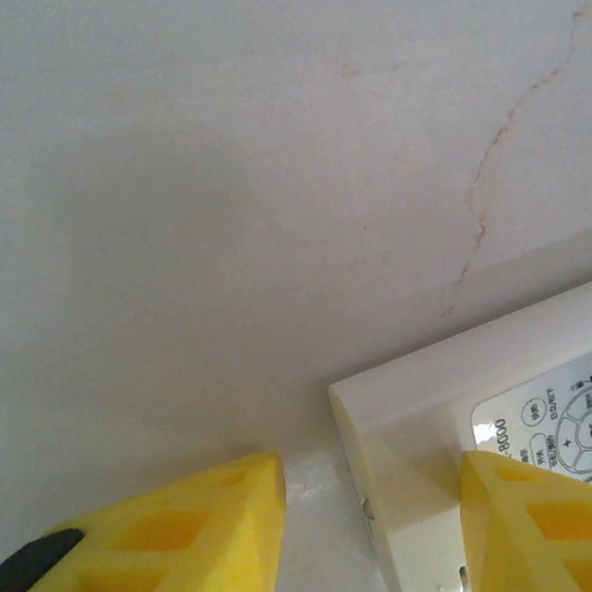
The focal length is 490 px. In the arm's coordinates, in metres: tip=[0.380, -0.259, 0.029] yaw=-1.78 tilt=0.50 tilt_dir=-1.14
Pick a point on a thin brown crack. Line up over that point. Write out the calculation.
Thin brown crack: at (480, 169)
Spot straight below the gripper: (370, 475)
Error right in the image: about 0.029 m
Error up in the image: about 0.059 m
Image right, in the arm's axes = (cos(yaw), sin(yaw)) = (cos(-1.78), sin(-1.78)) = (-0.208, -0.978)
Image up, in the arm's axes = (-sin(yaw), cos(yaw)) = (0.978, -0.208)
Move = error right * image right + error up * image up = 0.029 * (-0.208, -0.978) + 0.059 * (0.978, -0.208) = (0.052, -0.041) m
New position = tip + move = (0.380, -0.259) + (0.052, -0.041) = (0.432, -0.300) m
Length of the move = sqrt(0.052^2 + (-0.041)^2) = 0.066 m
Lined up before the move (within 0.02 m)? 0.066 >= 0.02, so no
